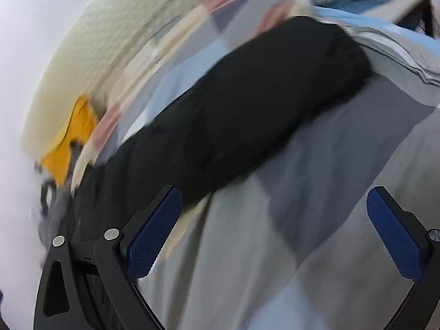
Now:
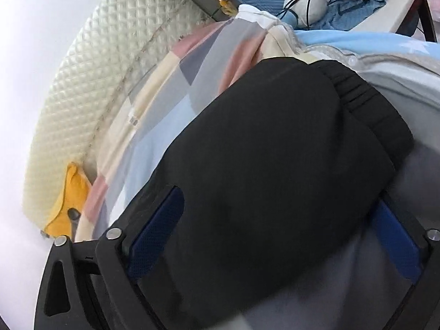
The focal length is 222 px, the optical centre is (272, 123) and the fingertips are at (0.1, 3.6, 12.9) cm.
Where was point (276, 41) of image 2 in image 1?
[299, 9]
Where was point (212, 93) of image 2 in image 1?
[247, 36]
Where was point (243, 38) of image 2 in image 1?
[273, 3]
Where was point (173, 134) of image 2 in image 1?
[207, 66]
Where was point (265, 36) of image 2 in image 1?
[291, 5]
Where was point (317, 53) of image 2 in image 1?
[327, 21]
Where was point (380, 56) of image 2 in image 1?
[365, 28]
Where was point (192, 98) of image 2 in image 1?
[225, 40]
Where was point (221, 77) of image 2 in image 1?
[253, 27]
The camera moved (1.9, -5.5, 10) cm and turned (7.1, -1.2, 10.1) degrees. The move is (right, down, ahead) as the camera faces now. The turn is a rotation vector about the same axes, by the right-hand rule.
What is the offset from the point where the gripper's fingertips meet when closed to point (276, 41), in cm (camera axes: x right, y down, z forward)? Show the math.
Match in image 1: (299, 9)
Lens distortion: too large to triangulate
Depth by eye ≈ 25.4 cm
Right of the camera ≈ 0.5 cm
Down from the camera ≈ -9.8 cm
Offset = (right, down, depth) − fingertips = (0.5, -9.8, 25.4) − (0.1, 3.6, 12.9) = (0.4, -13.4, 12.5) cm
Between the fingers? no
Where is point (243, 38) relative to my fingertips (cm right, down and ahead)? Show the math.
Match in image 1: (273, 3)
Lens distortion: large, but it mostly cancels out here
Without the rotation = (273, 3) rotated by (-7.1, 1.2, -10.1) degrees = (260, 38)
Disparity in x = 260 − 243 = 17 px
Pixels from centre = 260 − 272 = -12 px
Depth = (focal length × move right − pixels from centre × move ahead) / disparity = (222 × 1.9 − (-12) × 10) / 17 = (421.8 − (-120)) / 17 = 541.8 / 17 = 31.9 cm
Right of the camera ≈ -4.4 cm
Down from the camera ≈ -13.0 cm
Offset = (right, down, depth) − fingertips = (-4.4, -13.0, 31.9) − (0.1, 3.6, 12.9) = (-4.5, -16.6, 19.0) cm
Between the fingers? no
